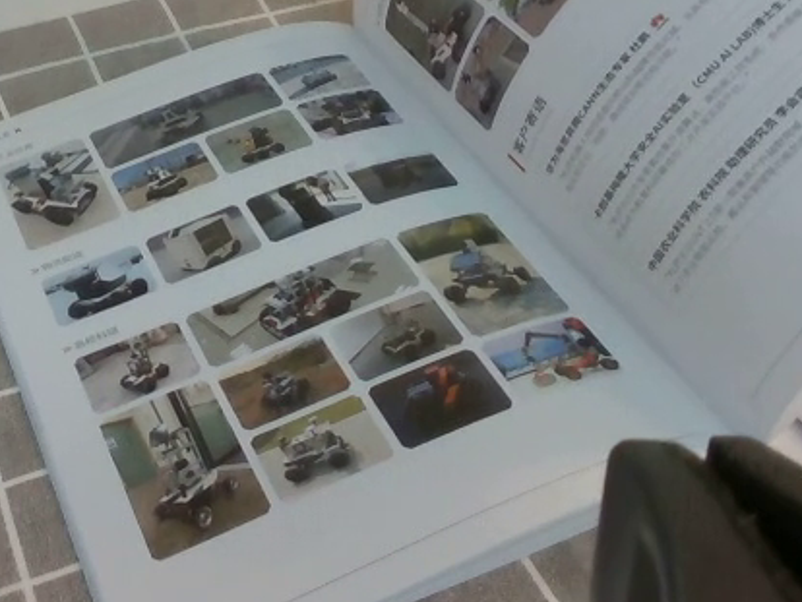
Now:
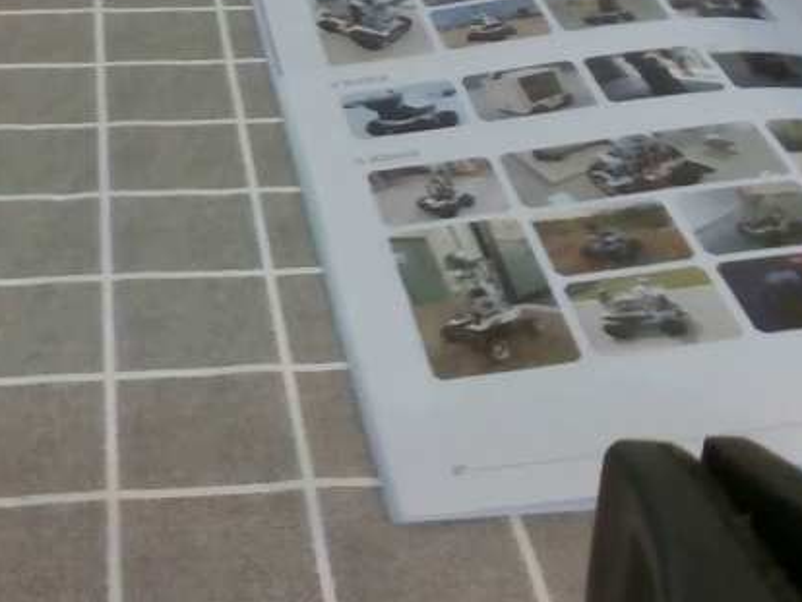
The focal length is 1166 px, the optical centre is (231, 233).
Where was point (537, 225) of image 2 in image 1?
[223, 383]
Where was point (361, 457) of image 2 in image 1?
out of view
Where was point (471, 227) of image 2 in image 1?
[169, 398]
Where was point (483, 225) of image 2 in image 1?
[179, 393]
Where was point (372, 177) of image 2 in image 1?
[79, 363]
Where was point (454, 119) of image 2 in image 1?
[144, 286]
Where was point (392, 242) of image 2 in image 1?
[103, 429]
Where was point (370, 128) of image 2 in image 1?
[72, 311]
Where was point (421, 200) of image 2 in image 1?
[124, 379]
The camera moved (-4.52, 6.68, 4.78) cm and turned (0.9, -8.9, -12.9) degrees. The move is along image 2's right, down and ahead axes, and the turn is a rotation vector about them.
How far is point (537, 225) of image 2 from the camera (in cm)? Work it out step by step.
In image 1: (223, 383)
Lens distortion: small
Without the rotation = (223, 383) rotated by (-0.9, 8.9, 12.9) degrees = (368, 418)
Parallax in y = 418 - 225 = 193 px
Pixels from centre = 418 - 233 = 185 px
Depth = (focal length * move down - pixels from centre * move ahead) / parallax = (1166 * 6.68 - 185 * 4.78) / 193 = (7788.88 - 884.3) / 193 = 6904.58 / 193 = 35.8 cm
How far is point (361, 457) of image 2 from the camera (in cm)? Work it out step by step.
In image 1: out of view, so can't triangulate
Depth ≈ 29.5 cm
